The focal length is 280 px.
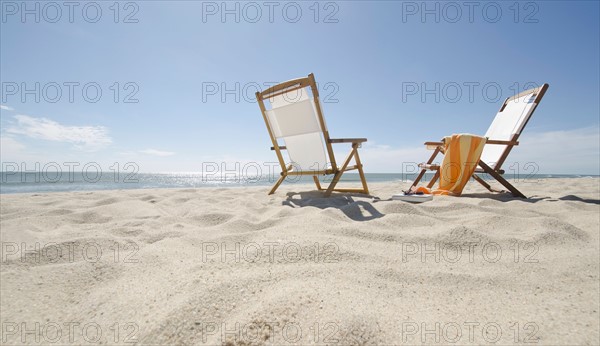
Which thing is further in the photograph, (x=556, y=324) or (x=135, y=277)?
(x=135, y=277)

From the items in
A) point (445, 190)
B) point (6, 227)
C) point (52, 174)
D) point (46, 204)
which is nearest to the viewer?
point (6, 227)

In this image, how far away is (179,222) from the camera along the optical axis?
2213 millimetres

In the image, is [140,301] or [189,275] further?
[189,275]

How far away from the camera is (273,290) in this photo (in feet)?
3.45

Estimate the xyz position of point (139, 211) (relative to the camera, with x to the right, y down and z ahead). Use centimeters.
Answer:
(-153, 37, 262)

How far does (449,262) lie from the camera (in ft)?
4.60

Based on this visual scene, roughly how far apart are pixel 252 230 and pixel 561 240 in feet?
6.49

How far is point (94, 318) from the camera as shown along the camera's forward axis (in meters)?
0.94

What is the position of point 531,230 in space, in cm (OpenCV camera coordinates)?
(159, 40, 190)

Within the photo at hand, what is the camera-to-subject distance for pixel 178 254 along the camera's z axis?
146 centimetres

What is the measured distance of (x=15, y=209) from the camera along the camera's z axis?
255cm

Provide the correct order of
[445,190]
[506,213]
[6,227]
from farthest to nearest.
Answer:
1. [445,190]
2. [506,213]
3. [6,227]

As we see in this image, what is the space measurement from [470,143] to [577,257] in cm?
249

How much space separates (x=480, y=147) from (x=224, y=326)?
3.92 metres

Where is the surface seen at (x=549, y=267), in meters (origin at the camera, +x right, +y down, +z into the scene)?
(1.22, 0.46, 1.34)

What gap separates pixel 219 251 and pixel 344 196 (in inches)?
93.7

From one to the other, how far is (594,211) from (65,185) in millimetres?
15483

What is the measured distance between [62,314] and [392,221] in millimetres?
1869

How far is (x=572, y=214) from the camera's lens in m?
2.38

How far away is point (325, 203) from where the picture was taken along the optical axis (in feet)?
9.90

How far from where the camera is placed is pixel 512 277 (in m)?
1.24

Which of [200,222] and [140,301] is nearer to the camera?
[140,301]
